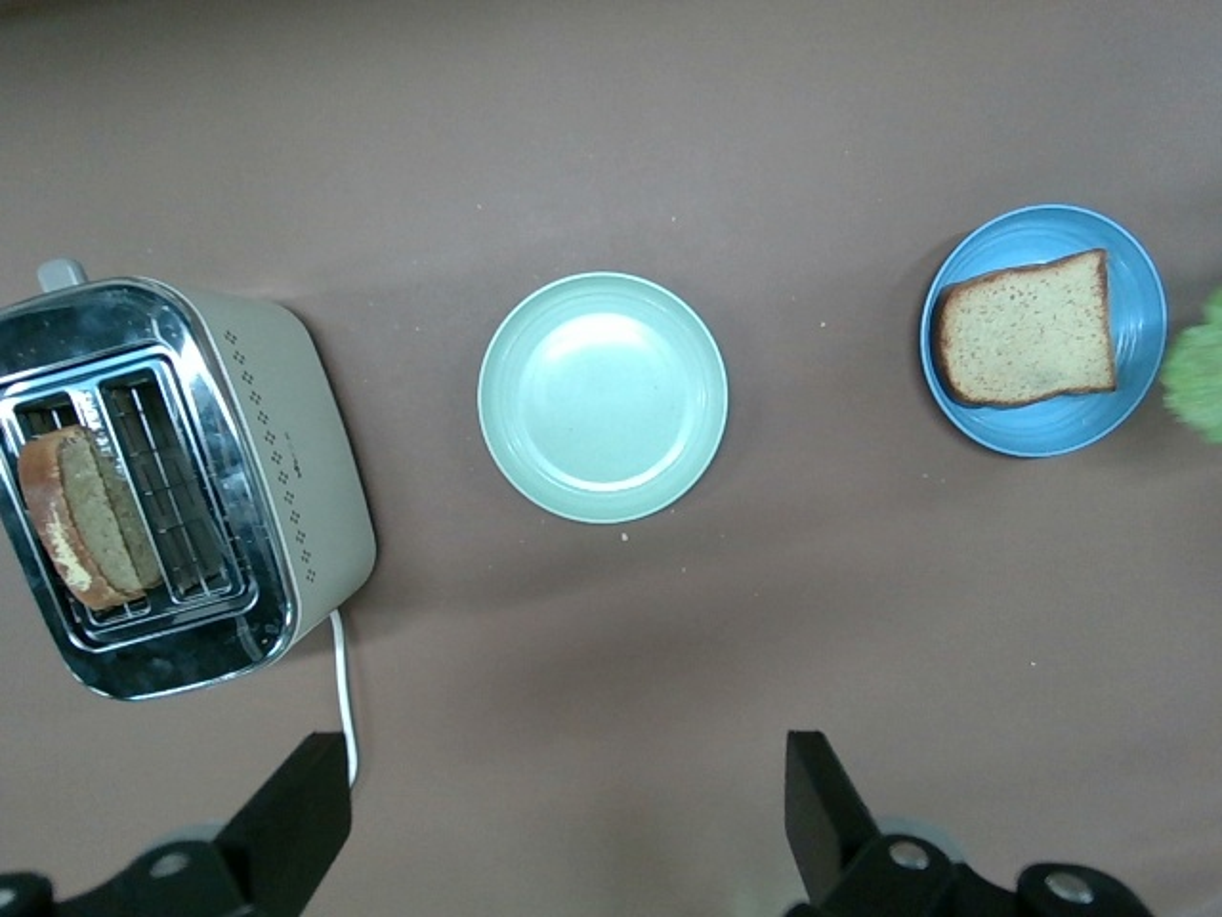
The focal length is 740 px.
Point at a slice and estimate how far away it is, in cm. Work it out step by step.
Position in the image: (1020, 333)
Edges: (935, 347), (1108, 319)
Span in the image = sqrt((1108 - 935)^2 + (347 - 319)^2) = 175 px
Real span ≈ 13.9 cm
Depth = focal length * real span / span in the image = 740 * 13.9 / 175 = 58.8 cm
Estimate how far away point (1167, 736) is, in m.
0.66
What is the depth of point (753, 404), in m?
0.61
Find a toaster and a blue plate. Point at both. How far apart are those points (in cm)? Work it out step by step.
Toaster: at (197, 386), depth ≈ 42.7 cm
Blue plate: at (1041, 234), depth ≈ 58.9 cm
Difference in the image plane ≈ 60.1 cm
Depth difference = 58.9 - 42.7 = 16.2 cm
Straight-line distance = sqrt(difference in the image plane^2 + depth difference^2) = sqrt(60.1^2 + 16.2^2) = 62.2 cm
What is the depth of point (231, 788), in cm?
65.5
